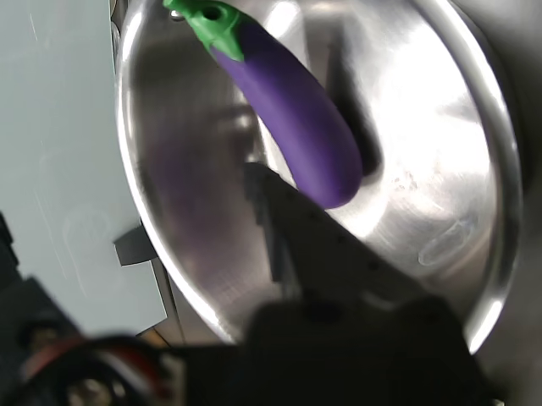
[request] Say the depth of the steel pan near (439, 127). Measure in millimetres. No need to be exact.
[reply] Approximately 163 mm
[request] Need the farther of pixel (538, 186) and pixel (423, 178) from the camera.
[reply] Pixel (423, 178)
[request] What distance is the purple brinjal near (293, 118) from the camera at in millimetres? No need to be exact.
[reply] Approximately 176 mm
[request] How far back from the lens is pixel (196, 192) in millimetres? No need to be exact.
[reply] Approximately 241 mm
[request] From the camera's point of view, is pixel (368, 86) more than 80 mm away?
[reply] Yes
[request] What's farther from the viewpoint: pixel (343, 171) or pixel (186, 320)?
[reply] Pixel (186, 320)
